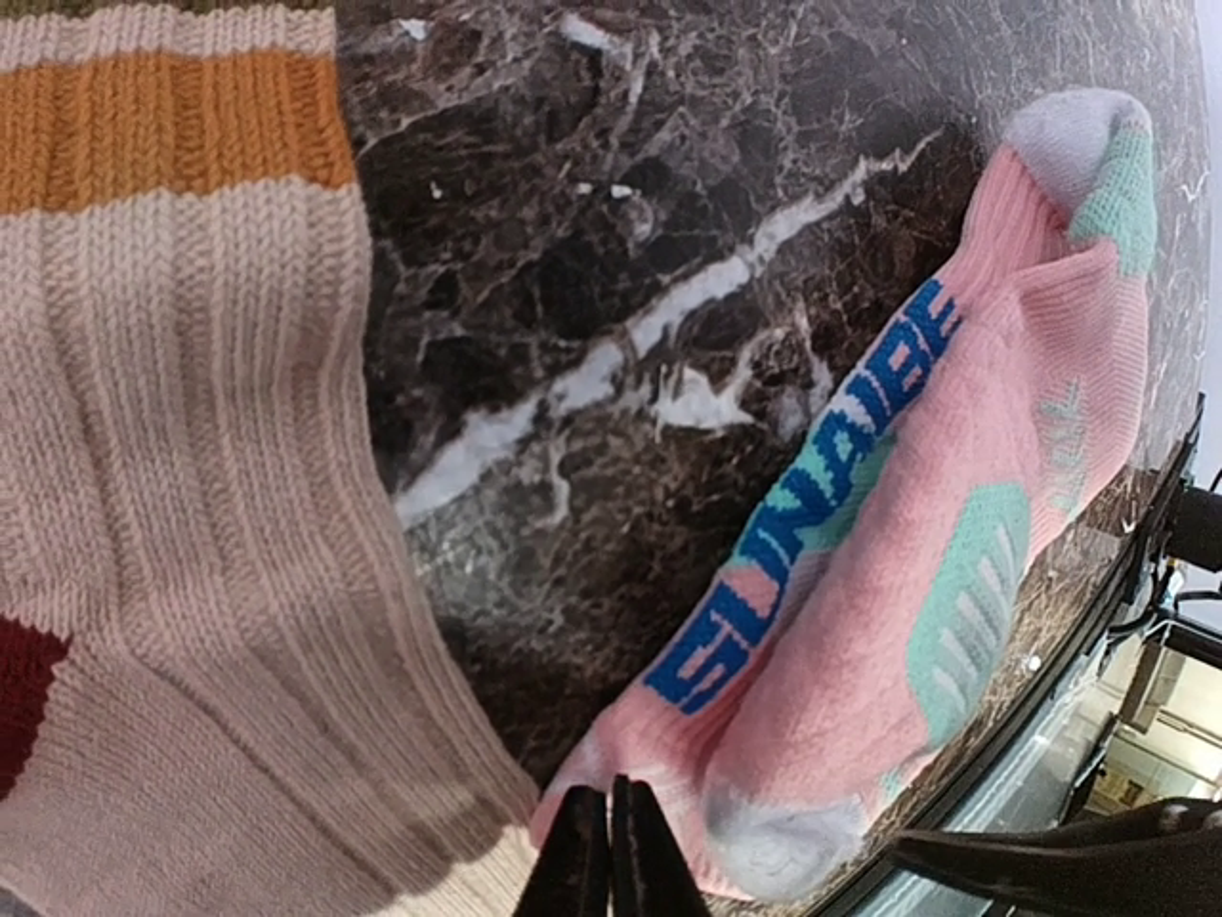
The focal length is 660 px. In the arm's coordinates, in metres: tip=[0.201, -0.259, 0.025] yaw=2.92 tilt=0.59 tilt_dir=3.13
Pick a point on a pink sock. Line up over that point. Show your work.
Pink sock: at (655, 736)
Spot straight below the gripper: (565, 761)
Offset right in the picture: about 0.012 m
Offset up in the picture: about 0.008 m
Picture right, in the arm's axes = (cos(yaw), sin(yaw)) = (cos(2.92), sin(2.92)) = (-0.976, 0.220)
Picture up, in the arm's axes = (-sin(yaw), cos(yaw)) = (-0.220, -0.976)
Move = offset right * picture right + offset up * picture up = 0.012 * (-0.976, 0.220) + 0.008 * (-0.220, -0.976) = (-0.013, -0.005) m
Target = tip + move = (0.201, -0.259) + (-0.013, -0.005) = (0.188, -0.264) m
Distance to move = sqrt((-0.013)^2 + (-0.005)^2) = 0.014 m
Lined up already (within 0.02 m)? 0.014 < 0.02, so yes
